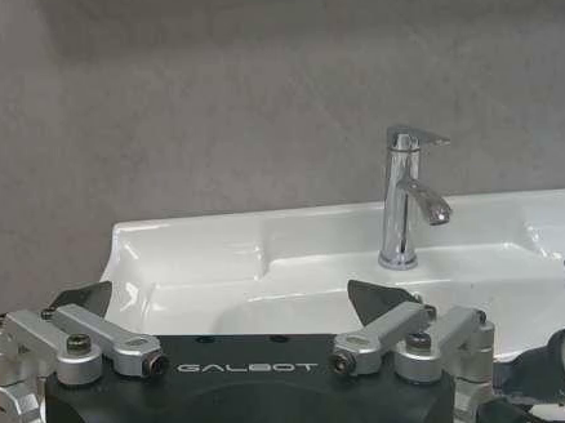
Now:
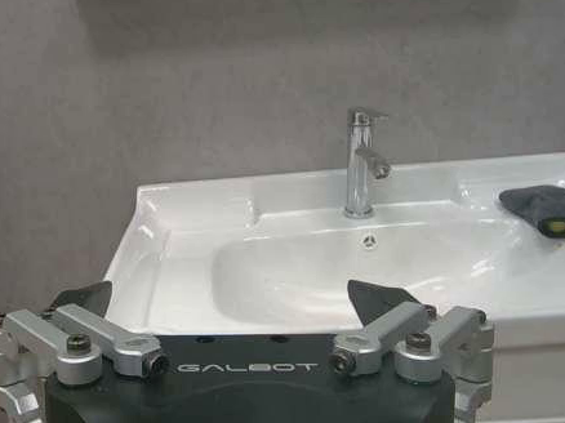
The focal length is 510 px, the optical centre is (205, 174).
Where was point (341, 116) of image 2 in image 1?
[375, 136]
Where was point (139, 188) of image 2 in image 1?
[117, 228]
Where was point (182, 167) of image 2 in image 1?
[171, 199]
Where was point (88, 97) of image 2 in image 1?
[50, 110]
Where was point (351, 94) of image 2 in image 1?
[388, 108]
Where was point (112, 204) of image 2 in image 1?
[83, 245]
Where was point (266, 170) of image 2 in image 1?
[278, 204]
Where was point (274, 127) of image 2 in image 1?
[288, 149]
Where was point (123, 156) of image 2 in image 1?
[95, 186]
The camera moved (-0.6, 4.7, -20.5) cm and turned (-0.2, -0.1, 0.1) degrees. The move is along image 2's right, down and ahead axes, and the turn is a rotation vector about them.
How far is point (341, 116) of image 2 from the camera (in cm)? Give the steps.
Match in image 1: (375, 136)
Lens distortion: small
Corrected for the turn = (375, 136) rotated by (0.2, 0.1, -0.1) degrees = (376, 134)
Shift in x = 376 - 341 = 35 px
Pixels from centre = 376 - 205 = 171 px
Depth = (focal length * move right - pixels from centre * move ahead) / shift = (510 * (-0.6) - 171 * (-20.5)) / 35 = (-306 - (-3505.5)) / 35 = 3199.5 / 35 = 91.4 cm
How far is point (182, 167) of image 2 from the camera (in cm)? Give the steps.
Match in image 1: (171, 199)
Lens distortion: small
Corrected for the turn = (171, 199) rotated by (0.2, 0.1, -0.1) degrees = (172, 197)
Shift in y = 197 - 167 = 30 px
Pixels from centre = 197 - 174 = 23 px
Depth = (focal length * move down - pixels from centre * move ahead) / shift = (510 * 4.7 - 23 * (-20.5)) / 30 = (2397 - (-471.5)) / 30 = 2868.5 / 30 = 95.6 cm
